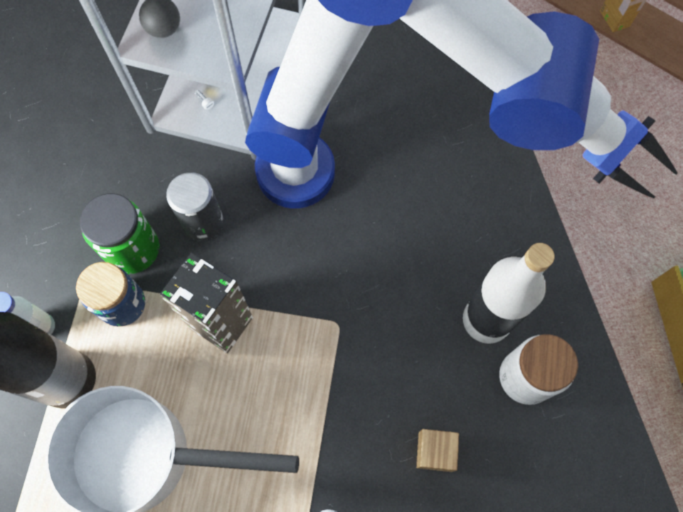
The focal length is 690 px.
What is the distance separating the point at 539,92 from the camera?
0.686m

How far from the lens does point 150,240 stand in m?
1.060

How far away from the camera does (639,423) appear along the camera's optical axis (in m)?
1.031

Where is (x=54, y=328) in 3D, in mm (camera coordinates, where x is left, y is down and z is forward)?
(443, 113, 1072)

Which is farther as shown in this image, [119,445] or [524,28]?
[119,445]

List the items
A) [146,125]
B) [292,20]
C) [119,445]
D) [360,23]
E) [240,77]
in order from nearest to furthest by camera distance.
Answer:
[360,23] < [240,77] < [119,445] < [146,125] < [292,20]

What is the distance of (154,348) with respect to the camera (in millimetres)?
1062

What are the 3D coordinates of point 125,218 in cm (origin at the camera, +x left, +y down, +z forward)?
(30.9, -5.3, 99.4)

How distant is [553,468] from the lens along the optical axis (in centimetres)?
100.9

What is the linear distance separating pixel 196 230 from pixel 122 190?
0.562 ft

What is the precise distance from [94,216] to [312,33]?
17.61 inches

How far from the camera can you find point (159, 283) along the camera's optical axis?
3.601 feet

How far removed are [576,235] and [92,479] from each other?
5.106 feet

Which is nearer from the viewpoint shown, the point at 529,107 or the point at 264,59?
the point at 529,107

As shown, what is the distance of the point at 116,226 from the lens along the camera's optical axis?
99.0 cm

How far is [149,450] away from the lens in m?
1.008

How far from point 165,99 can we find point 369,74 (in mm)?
357
